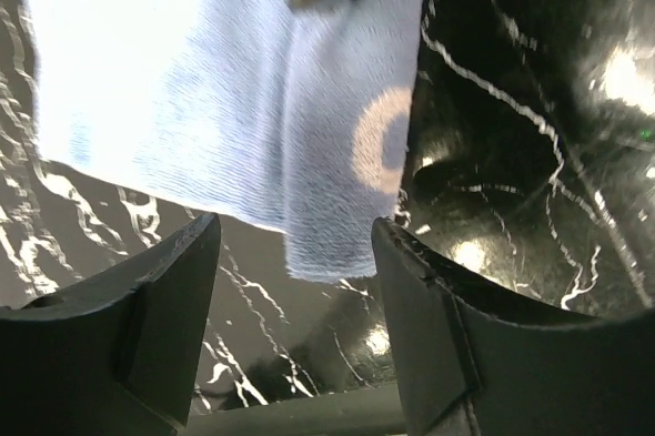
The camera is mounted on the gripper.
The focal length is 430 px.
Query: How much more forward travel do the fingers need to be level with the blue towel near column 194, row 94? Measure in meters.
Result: 0.065 meters forward.
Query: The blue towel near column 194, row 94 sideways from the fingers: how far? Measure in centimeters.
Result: It comes to 4.5 centimeters left.
